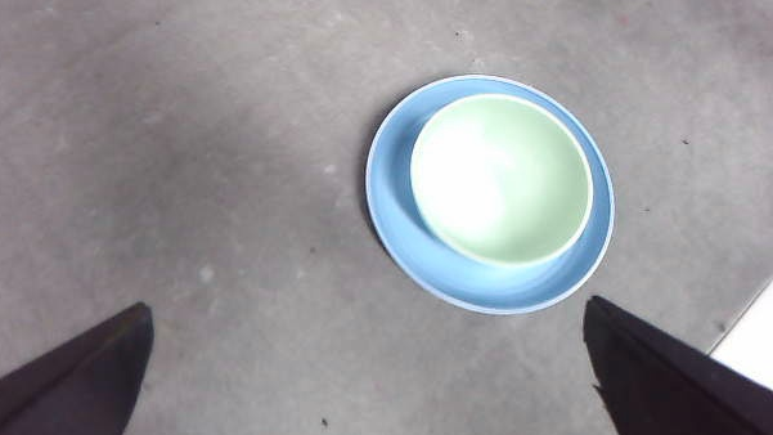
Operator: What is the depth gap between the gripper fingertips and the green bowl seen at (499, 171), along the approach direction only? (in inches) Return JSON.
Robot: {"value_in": 14.1}
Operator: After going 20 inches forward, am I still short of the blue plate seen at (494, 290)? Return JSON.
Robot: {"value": false}
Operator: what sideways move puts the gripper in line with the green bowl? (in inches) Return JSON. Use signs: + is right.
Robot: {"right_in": 4.2}
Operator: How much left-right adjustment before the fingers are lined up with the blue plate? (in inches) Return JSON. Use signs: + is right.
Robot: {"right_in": 3.7}
